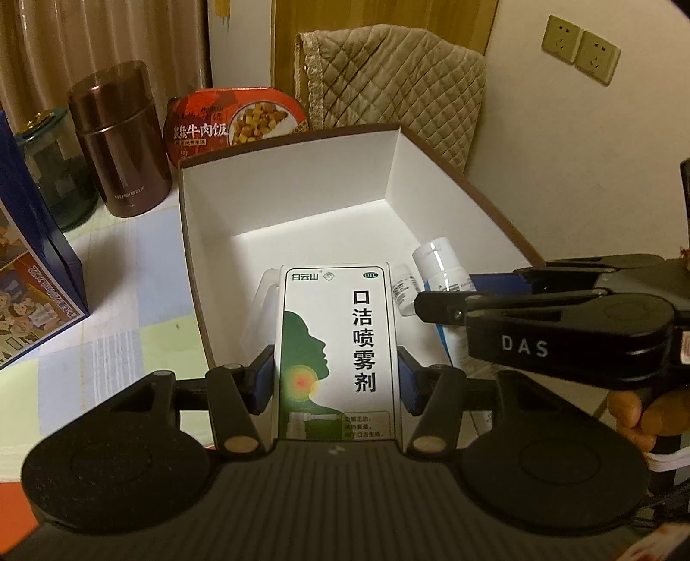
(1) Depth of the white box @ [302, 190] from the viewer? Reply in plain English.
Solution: I'd say 349 millimeters.
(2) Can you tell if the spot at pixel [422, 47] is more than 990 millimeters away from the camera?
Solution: No
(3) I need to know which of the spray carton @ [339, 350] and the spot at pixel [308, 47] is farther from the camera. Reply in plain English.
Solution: The spot at pixel [308, 47], it's more distant.
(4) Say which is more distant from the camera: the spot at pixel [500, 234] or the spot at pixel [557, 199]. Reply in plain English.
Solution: My answer is the spot at pixel [557, 199].
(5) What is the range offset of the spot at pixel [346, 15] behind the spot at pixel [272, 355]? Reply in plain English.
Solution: Depth difference is 270 millimeters.
